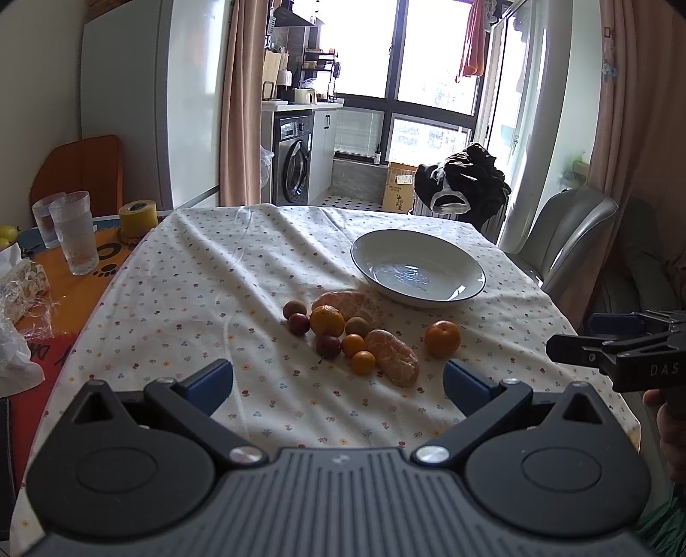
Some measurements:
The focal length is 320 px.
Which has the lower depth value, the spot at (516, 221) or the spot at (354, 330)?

spot at (354, 330)

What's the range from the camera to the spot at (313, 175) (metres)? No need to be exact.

2.4

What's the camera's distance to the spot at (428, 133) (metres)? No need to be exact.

2.7

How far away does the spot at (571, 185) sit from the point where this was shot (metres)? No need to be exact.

1.1

